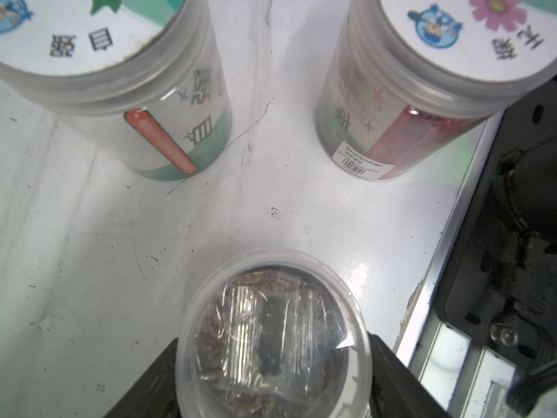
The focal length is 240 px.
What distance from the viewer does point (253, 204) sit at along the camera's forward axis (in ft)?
0.486

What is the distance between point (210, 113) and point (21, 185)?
0.129 m

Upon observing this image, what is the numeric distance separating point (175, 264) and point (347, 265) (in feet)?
0.340

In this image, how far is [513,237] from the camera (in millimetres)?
154

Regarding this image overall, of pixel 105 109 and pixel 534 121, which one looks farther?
pixel 534 121

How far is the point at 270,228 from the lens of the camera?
0.146 metres

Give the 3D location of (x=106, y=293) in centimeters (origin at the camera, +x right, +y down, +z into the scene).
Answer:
(-9.9, 4.5, 13.2)

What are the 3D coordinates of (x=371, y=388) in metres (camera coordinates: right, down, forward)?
(0.027, 0.050, 0.070)

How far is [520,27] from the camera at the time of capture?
0.080 metres

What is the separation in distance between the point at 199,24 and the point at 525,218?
200 mm

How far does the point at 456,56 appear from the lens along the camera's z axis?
0.077 metres

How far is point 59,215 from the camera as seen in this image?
13.7 centimetres

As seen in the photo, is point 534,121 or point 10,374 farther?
point 534,121

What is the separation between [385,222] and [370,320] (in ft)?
0.185

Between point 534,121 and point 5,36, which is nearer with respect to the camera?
point 5,36

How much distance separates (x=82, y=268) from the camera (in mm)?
134

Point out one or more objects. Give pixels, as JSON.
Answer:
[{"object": "seed container", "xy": [273, 339]}]

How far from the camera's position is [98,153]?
0.145m
